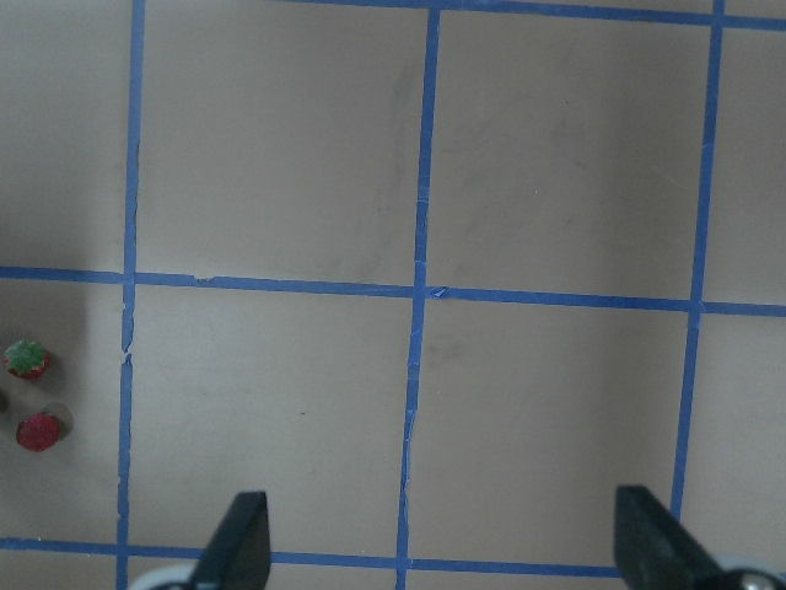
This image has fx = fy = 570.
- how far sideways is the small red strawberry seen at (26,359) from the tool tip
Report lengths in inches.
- Estimate: 12.2 in to the left.
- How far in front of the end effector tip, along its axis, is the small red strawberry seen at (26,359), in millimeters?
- Roughly 291 mm.
